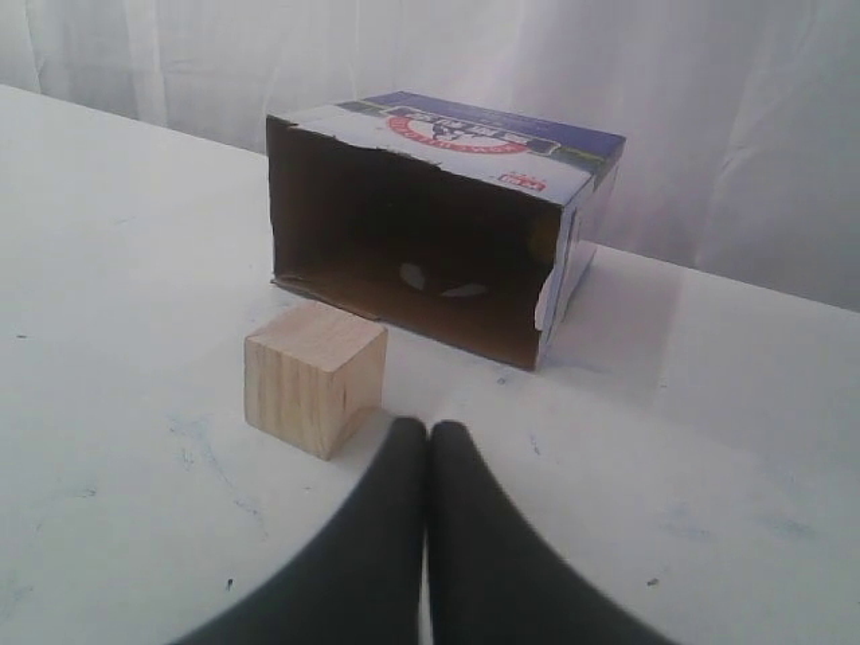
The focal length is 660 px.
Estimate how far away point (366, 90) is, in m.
0.797
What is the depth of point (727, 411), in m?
0.461
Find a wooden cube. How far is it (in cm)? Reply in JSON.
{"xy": [315, 363], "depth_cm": 35.8}
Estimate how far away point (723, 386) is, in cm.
49.0
